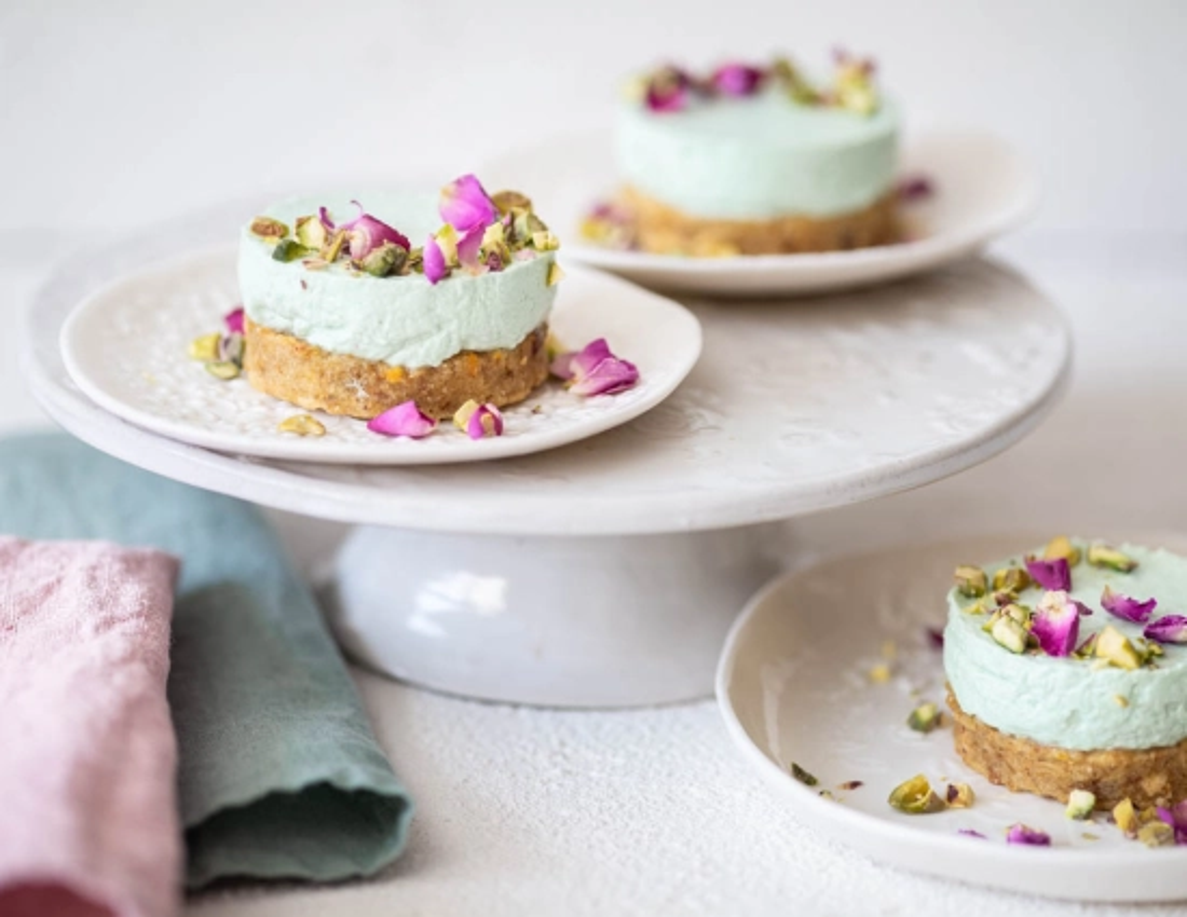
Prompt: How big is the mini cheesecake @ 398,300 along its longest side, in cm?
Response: Roughly 7.5 cm.

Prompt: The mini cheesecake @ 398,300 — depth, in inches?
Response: Roughly 23.7 in.

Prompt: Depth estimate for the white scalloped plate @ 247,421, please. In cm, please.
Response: Roughly 61.2 cm.

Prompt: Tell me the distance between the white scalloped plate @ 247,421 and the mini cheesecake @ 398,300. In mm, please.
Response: Roughly 48 mm.

